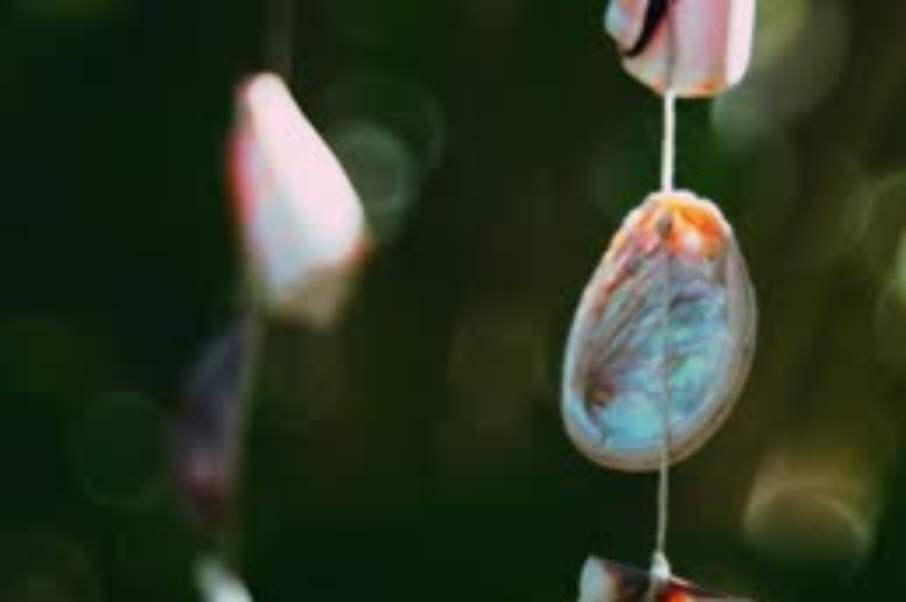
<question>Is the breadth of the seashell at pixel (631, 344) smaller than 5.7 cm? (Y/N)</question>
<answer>Y</answer>
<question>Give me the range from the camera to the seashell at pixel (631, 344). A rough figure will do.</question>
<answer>Depth: 64 cm.</answer>
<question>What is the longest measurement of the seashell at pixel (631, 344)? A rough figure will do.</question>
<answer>Estimated 5 cm.</answer>
